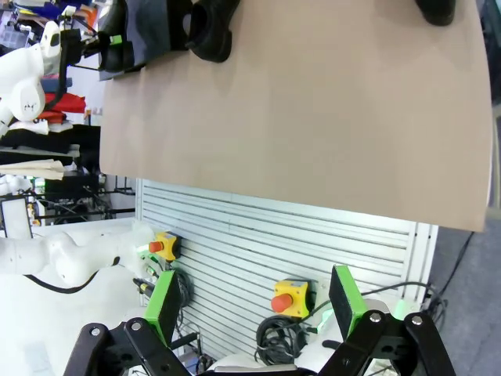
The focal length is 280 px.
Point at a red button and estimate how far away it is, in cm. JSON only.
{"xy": [280, 301], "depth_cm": 59.2}
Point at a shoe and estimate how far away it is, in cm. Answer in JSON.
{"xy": [209, 37], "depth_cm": 53.0}
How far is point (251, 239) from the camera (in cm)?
75.7
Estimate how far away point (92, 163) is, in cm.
287.3
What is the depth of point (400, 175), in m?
0.395
